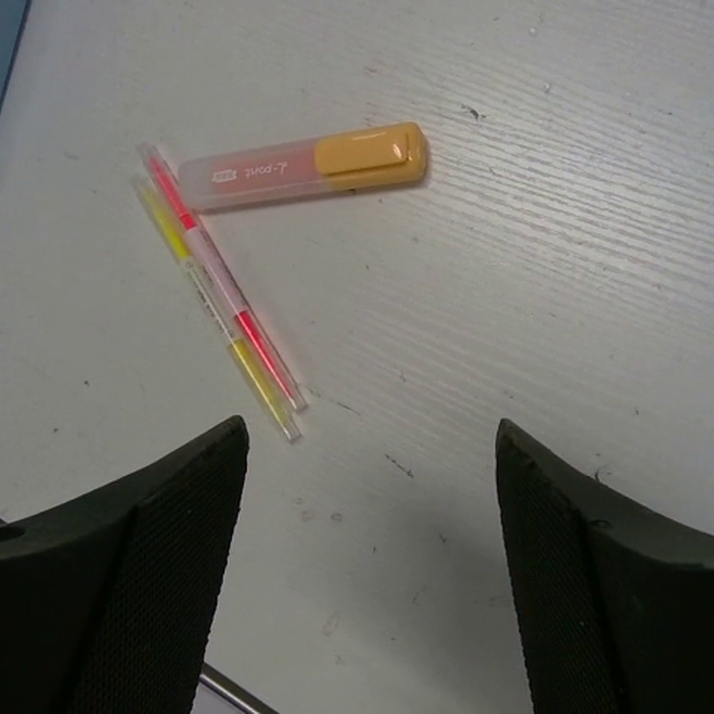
Planning a pinch grasp: is the highlighter seen at (386,155) narrower than the 5.4 centimetres finger gap? (Y/N) Y
At what distance from the camera does the highlighter seen at (386,155) appear? A rough figure will do. Spell it out. twenty-four centimetres
